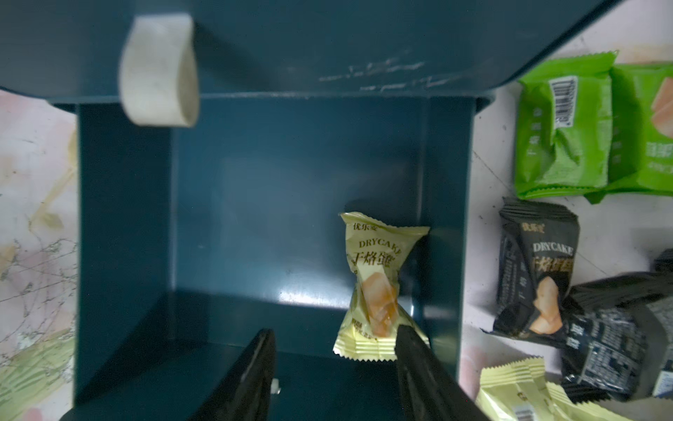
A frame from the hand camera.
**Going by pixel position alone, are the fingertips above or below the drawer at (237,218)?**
below

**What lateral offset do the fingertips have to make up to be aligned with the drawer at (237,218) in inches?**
left by 2.8 inches

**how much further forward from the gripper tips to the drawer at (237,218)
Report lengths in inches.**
3.4 inches

